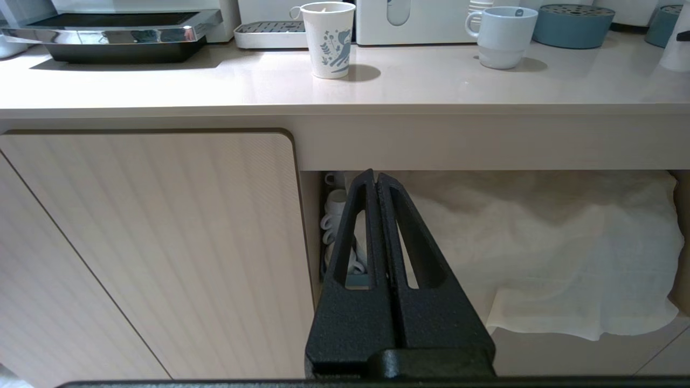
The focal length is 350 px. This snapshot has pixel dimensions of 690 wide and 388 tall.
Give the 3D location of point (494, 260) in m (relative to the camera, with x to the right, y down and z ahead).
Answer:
(0.315, 0.136, 0.752)

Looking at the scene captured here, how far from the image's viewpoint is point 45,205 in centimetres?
54.7

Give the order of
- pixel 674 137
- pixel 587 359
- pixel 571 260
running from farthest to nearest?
pixel 587 359 > pixel 571 260 > pixel 674 137

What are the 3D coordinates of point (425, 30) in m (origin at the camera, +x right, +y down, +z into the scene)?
(0.136, -0.291, 0.613)

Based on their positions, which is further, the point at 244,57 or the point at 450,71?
the point at 244,57

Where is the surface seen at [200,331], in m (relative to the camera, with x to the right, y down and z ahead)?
(-0.325, 0.297, 0.768)

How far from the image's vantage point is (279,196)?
0.522 meters

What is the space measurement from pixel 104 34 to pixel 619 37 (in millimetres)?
890

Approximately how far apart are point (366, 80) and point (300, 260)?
0.316 metres

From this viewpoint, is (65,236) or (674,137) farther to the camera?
(65,236)

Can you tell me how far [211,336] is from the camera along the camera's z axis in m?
0.784

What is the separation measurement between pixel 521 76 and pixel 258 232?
18.36 inches

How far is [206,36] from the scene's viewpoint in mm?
643

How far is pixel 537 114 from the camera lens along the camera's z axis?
0.448 m

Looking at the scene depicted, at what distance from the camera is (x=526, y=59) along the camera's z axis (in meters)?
0.572

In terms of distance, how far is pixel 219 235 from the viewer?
1.895ft

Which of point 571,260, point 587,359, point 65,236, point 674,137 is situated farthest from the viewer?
point 587,359

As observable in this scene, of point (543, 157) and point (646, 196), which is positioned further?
point (646, 196)

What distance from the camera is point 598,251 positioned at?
0.719 meters

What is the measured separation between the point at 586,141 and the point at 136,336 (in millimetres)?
953

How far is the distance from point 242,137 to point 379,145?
18.4 centimetres

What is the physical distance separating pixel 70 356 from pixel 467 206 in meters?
1.028

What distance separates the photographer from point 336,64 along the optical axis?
496 millimetres
